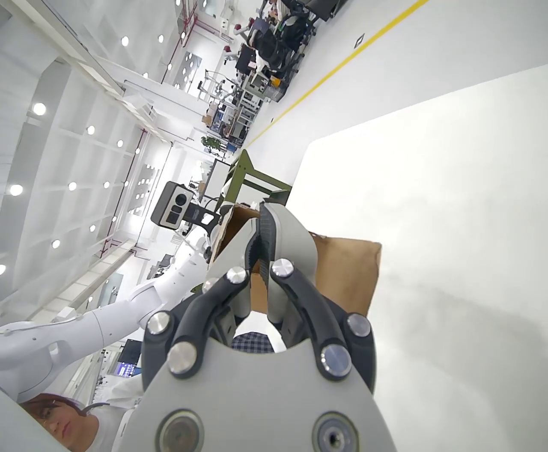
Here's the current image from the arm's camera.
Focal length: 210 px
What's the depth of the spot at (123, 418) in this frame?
Around 57.2 cm.
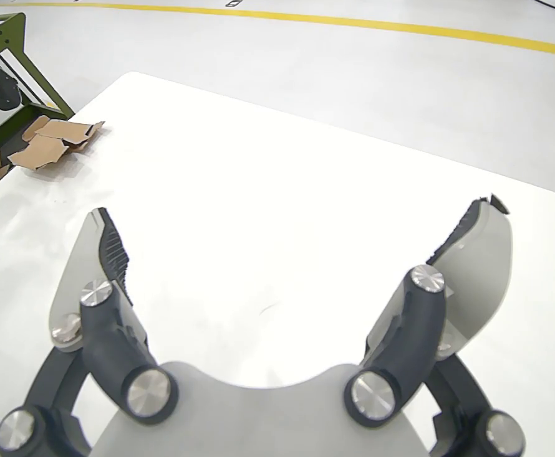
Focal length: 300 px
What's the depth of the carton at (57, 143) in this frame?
Around 56.2 cm.
